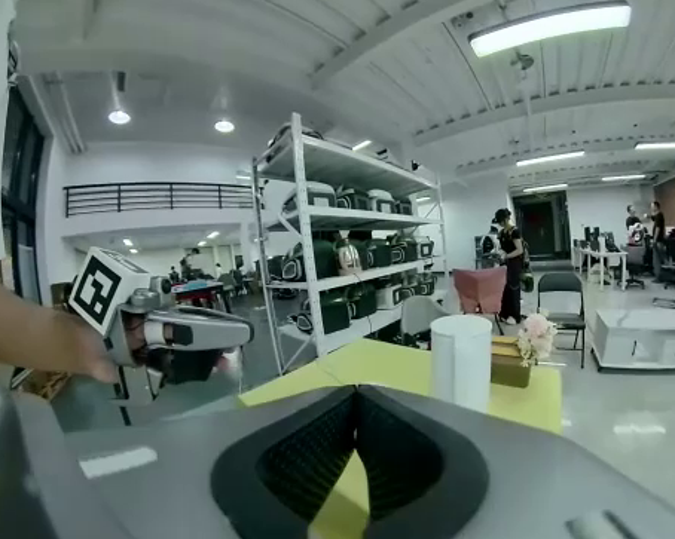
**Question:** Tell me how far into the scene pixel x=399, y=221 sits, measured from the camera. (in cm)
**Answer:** Depth: 198 centimeters.

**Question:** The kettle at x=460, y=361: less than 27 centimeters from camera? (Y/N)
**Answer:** N.

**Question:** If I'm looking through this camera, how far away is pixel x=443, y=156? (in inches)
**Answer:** Estimated at 153 inches.

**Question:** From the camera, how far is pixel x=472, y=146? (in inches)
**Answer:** That's 131 inches.

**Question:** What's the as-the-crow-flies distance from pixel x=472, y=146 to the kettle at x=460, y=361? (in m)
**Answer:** ~4.36 meters

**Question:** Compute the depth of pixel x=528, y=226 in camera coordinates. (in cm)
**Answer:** Roughly 428 centimeters from the viewpoint.

